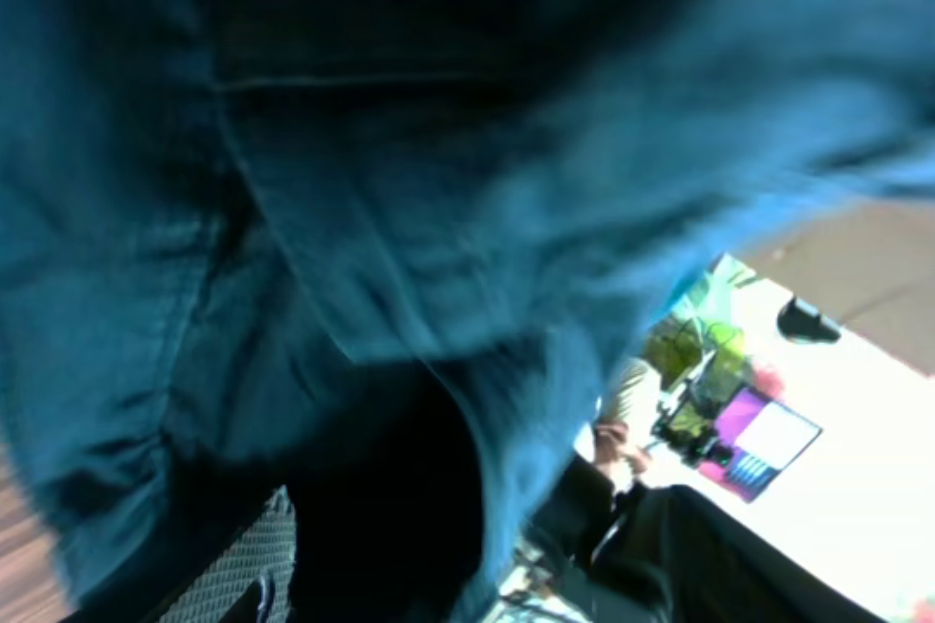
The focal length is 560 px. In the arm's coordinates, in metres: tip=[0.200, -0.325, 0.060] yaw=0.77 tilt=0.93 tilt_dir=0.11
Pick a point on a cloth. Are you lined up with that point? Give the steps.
Cloth: at (194, 196)
Going straight down, the gripper lands at: (239, 278)
Error right in the picture ≈ 0.000 m
Error up in the picture ≈ 0.025 m
Picture right, in the arm's axes = (cos(yaw), sin(yaw)) = (cos(0.77), sin(0.77)) = (0.718, 0.696)
Picture up, in the arm's axes = (-sin(yaw), cos(yaw)) = (-0.696, 0.718)
Move = error right × picture right + error up × picture up = 0.000 × (0.718, 0.696) + 0.025 × (-0.696, 0.718) = (-0.017, 0.018) m
New position = tip + move = (0.200, -0.325) + (-0.017, 0.018) = (0.183, -0.307) m
Length of the move = √((-0.017)² + 0.018²) = 0.025 m
Lined up (within 0.02 m)? 0.025 ≥ 0.02, so no
